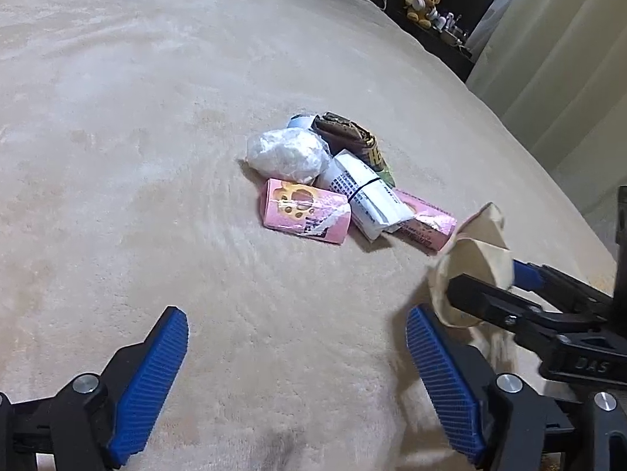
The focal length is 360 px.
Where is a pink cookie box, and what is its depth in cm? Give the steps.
Pixel: (292, 208)
Edges: (262, 201), (350, 220)
Size in pixels = sqrt((350 - 262)^2 + (220 - 201)^2) = 90 px
Physical size ≈ 6.4 cm
Distance from the camera = focal length * physical size / size in pixels = 360 * 6.4 / 90 = 25.6 cm
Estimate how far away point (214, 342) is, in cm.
17.2
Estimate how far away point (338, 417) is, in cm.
18.1
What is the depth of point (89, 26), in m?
0.322
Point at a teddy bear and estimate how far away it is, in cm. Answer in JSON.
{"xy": [422, 4], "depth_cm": 175.8}
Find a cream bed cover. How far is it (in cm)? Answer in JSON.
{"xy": [38, 179], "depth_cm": 17.5}
